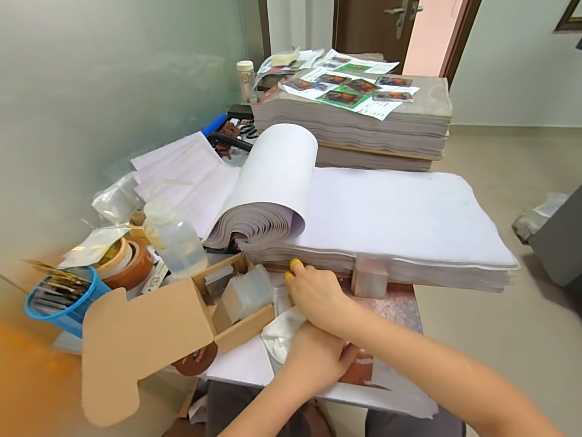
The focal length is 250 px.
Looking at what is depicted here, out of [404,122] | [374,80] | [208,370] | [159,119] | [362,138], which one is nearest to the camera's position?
[208,370]

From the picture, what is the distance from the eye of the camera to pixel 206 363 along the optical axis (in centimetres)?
38.8

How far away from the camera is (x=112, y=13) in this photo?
1.552 metres

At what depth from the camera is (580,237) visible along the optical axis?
3.064ft

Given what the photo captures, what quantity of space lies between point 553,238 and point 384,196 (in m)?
1.061

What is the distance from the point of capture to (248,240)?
0.450 metres

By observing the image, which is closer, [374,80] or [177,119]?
[374,80]

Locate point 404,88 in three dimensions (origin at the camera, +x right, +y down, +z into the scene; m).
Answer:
(0.276, -0.316, 0.614)

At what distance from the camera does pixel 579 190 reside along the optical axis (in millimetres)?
958

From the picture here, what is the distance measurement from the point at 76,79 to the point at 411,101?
1051 mm

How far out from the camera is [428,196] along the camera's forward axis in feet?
1.675

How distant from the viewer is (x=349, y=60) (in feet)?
3.257

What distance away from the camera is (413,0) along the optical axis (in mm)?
1161

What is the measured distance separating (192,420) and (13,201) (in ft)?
2.293

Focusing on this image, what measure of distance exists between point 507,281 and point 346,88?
534 millimetres

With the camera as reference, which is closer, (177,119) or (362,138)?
(362,138)

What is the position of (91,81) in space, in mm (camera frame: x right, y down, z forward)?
(-688, -473, 868)

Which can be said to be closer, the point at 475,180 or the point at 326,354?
the point at 326,354

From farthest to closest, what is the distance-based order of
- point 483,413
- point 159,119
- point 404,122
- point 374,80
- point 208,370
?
point 159,119, point 374,80, point 404,122, point 208,370, point 483,413

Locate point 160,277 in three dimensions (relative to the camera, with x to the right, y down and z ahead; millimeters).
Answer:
(-256, 116, 493)

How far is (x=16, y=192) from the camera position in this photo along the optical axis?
46.6 cm

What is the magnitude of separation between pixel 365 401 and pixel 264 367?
0.148m

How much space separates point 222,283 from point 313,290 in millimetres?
174
